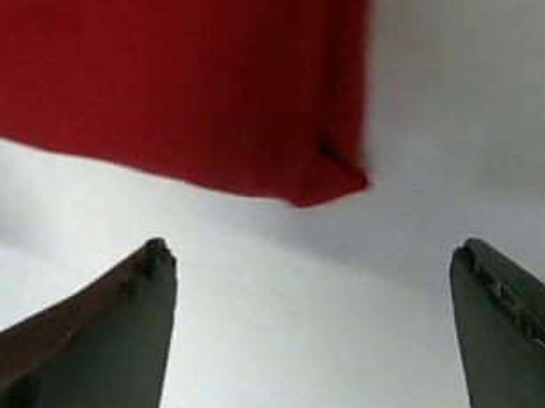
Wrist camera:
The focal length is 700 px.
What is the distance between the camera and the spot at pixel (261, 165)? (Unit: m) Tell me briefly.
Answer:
Somewhere near 0.179m.
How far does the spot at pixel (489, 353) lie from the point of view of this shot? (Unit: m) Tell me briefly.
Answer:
Depth: 0.119m.
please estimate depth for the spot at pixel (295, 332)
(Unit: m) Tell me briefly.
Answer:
0.219m.
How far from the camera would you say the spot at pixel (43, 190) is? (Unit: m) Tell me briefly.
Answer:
It's 0.248m away.
